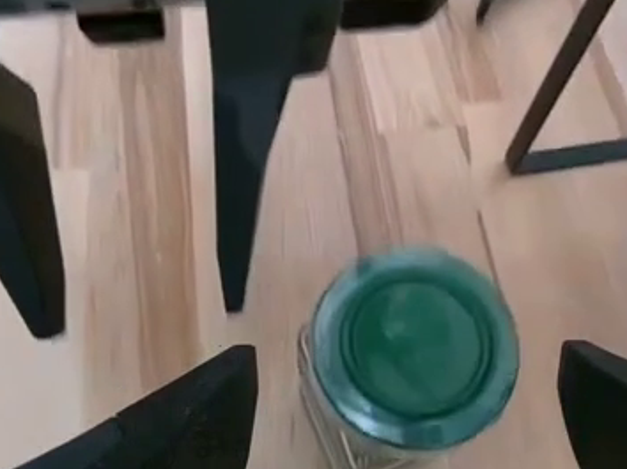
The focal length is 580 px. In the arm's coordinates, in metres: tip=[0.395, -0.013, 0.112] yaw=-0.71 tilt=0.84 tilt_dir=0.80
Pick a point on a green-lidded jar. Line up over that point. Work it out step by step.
Green-lidded jar: pixel (413, 356)
Going straight down, the gripper lands at: (405, 386)
Gap right in the image ≈ 0.002 m
Gap up in the image ≈ 0.007 m
Image right, in the arm's axes = (cos(yaw), sin(yaw)) = (cos(-0.71), sin(-0.71)) = (0.758, -0.652)
Image up, in the arm's axes = (-sin(yaw), cos(yaw)) = (0.652, 0.758)
Move = gap right * image right + gap up * image up = 0.002 * (0.758, -0.652) + 0.007 * (0.652, 0.758) = (0.006, 0.004) m
New position = tip + move = (0.395, -0.013) + (0.006, 0.004) = (0.401, -0.009) m
Distance to move = sqrt(0.006^2 + 0.004^2) = 0.007 m
Already lined up (within 0.02 m)? 0.007 < 0.02, so yes
